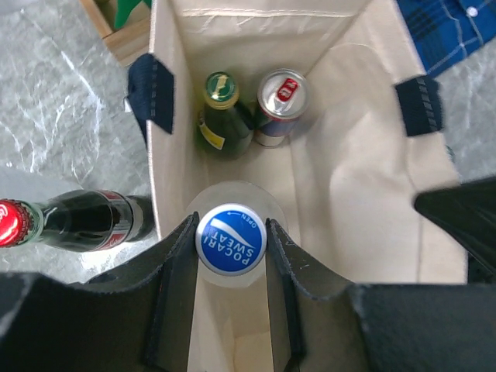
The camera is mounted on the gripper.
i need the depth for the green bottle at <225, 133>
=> 12.0 inches.
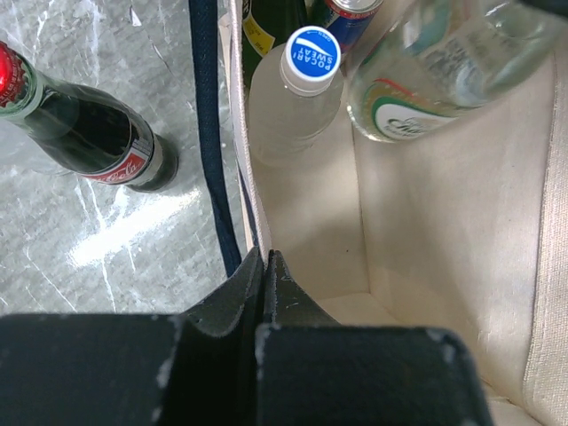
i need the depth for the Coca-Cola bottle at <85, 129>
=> 7.3 inches.
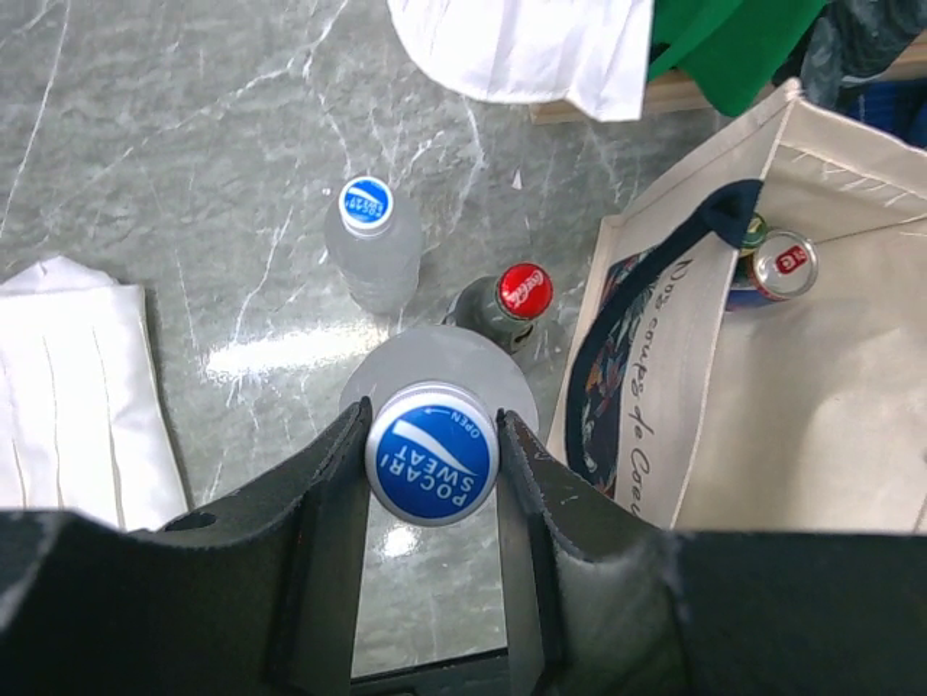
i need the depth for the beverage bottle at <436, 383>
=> 5.0 inches.
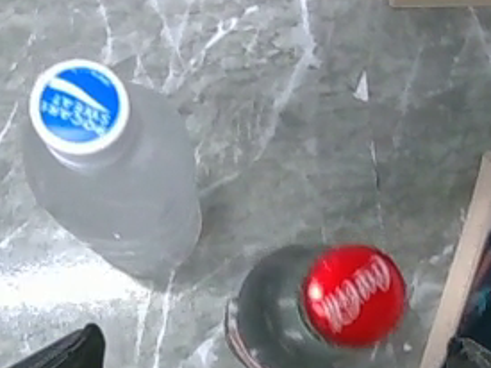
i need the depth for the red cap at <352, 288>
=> 6.9 inches.
